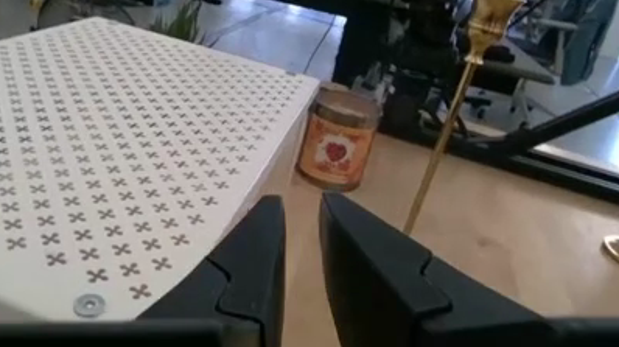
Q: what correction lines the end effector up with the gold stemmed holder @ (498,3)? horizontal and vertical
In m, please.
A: 0.135 m right, 0.020 m up.
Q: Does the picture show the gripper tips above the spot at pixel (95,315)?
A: Yes.
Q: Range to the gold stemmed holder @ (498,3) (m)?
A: 0.295 m.
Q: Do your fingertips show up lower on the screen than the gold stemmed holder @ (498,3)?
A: Yes.
